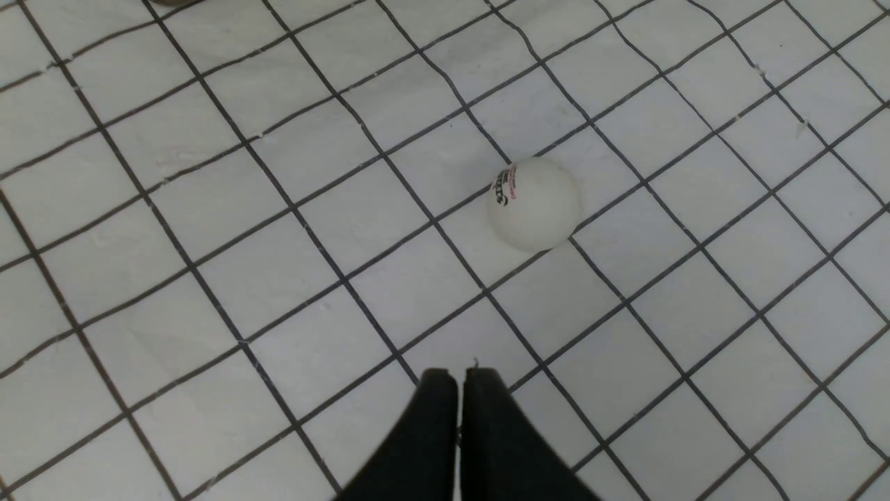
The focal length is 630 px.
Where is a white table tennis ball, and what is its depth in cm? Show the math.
Pixel: (532, 193)
Edges: (489, 219), (578, 190)
Span in pixels = √((578 − 489)² + (219 − 190)²) = 94 px
Actual span ≈ 3.9 cm
Distance = focal length × actual span / span in pixels = 630 × 3.9 / 94 = 26.1 cm
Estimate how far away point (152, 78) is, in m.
0.291
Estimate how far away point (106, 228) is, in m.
0.265
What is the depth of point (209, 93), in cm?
29.2
